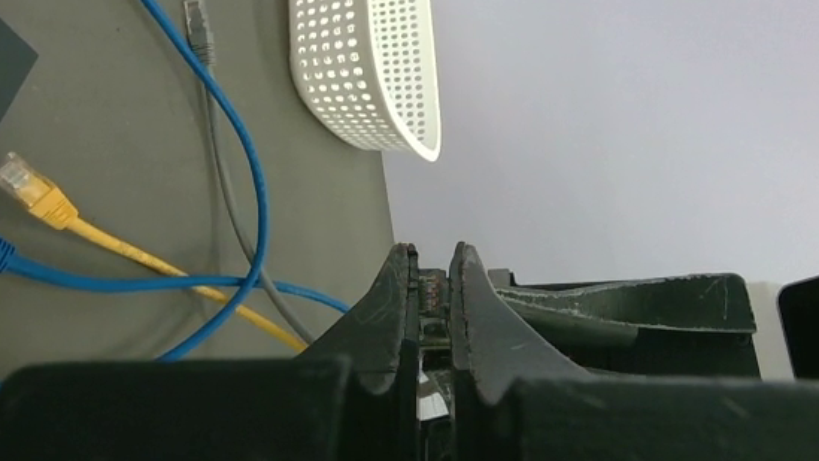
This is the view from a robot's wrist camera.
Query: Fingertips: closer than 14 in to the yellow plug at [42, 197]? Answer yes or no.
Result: Yes
